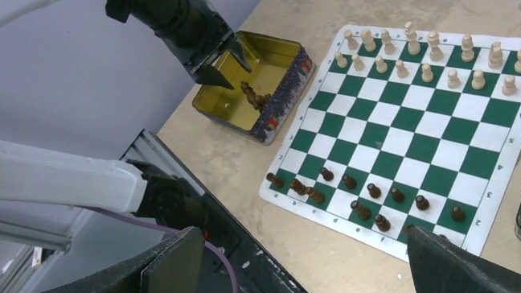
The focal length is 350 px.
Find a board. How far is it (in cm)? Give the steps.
Position in the image: (420, 138)
Edges: (361, 241), (445, 33)
Apparent size = √((445 - 361)² + (241 - 33)²) = 224 px
Real size ≈ 33.4 cm
Depth = focal length · real size / apparent size = 350 · 33.4 / 224 = 52.2 cm
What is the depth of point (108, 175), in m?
0.429
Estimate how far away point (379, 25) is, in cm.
57.7
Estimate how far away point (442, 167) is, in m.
0.454
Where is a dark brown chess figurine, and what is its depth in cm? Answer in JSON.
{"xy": [252, 97], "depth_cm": 62.4}
